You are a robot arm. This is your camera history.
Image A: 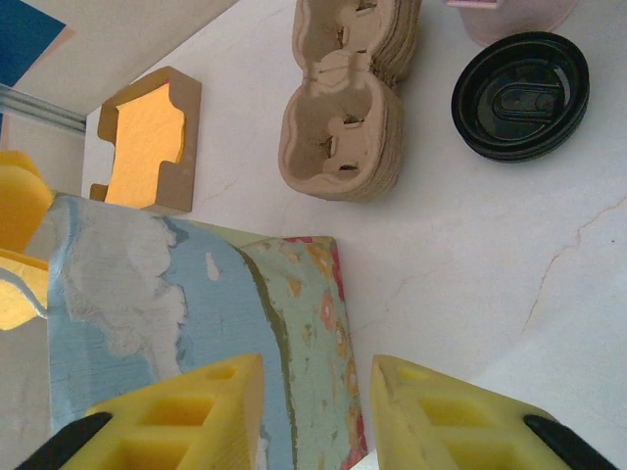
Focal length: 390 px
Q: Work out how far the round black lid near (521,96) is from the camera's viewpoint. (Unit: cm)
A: About 29.1 centimeters.
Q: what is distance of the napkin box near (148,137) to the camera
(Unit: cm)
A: Roughly 61.5 centimeters.
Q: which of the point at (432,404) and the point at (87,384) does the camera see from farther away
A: The point at (87,384) is deeper.
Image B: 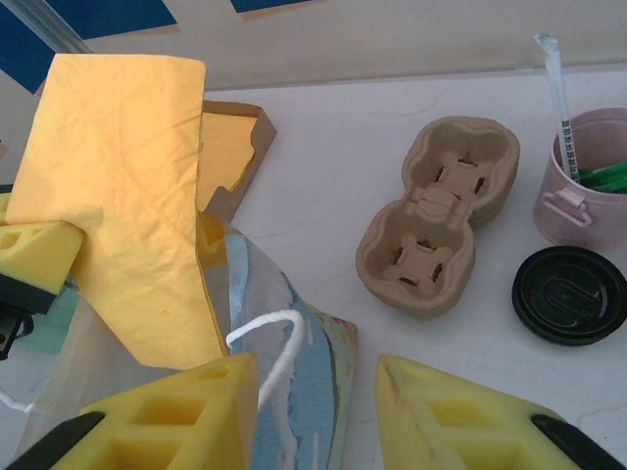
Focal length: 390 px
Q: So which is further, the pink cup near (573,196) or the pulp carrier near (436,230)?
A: The farther one is the pulp carrier.
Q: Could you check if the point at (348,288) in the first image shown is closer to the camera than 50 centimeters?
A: yes
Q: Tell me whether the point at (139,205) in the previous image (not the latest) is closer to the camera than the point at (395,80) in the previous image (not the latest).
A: no
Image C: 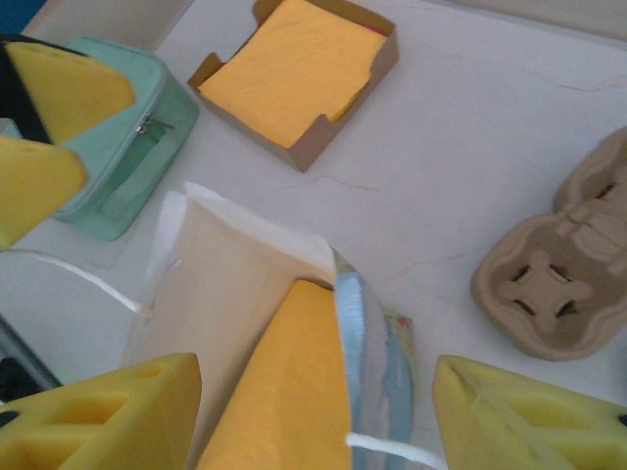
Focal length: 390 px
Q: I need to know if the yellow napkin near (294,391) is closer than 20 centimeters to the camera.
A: no
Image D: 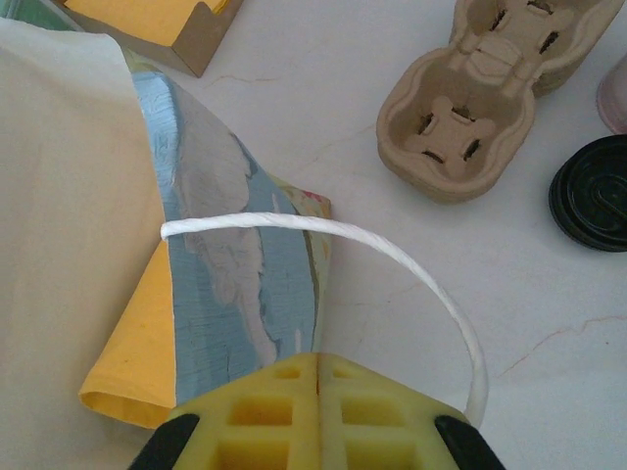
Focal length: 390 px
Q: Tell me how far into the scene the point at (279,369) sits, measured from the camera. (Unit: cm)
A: About 8.1 centimeters.
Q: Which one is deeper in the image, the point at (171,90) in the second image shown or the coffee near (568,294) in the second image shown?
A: The coffee near (568,294) in the second image shown sits farther back.
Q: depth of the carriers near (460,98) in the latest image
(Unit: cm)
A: About 32.4 centimeters.
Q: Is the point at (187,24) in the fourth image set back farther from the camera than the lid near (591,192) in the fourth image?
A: yes
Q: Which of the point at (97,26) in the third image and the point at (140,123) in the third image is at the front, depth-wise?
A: The point at (140,123) in the third image is closest.
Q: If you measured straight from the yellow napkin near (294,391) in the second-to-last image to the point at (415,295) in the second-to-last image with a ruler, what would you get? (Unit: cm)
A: About 19.0 centimeters, straight-line.
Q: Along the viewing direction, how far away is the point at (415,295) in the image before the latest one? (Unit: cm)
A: Estimated at 41.5 centimeters.
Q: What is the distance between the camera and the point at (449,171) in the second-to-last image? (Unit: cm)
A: That's 44.8 centimeters.
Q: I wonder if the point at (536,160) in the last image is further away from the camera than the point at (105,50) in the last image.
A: yes
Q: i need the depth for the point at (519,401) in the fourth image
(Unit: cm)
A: The point at (519,401) in the fourth image sits about 32.4 centimeters away.
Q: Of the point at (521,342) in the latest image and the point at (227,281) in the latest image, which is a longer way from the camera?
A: The point at (521,342) in the latest image is the more distant one.
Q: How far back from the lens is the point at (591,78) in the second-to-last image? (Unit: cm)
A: 43.8 centimeters or so.
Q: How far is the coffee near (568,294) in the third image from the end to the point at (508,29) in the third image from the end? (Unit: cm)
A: My estimate is 36.0 centimeters.
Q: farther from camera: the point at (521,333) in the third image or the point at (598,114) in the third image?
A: It would be the point at (598,114) in the third image.
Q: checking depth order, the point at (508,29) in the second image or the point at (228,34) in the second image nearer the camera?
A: The point at (508,29) in the second image, by the look of it.
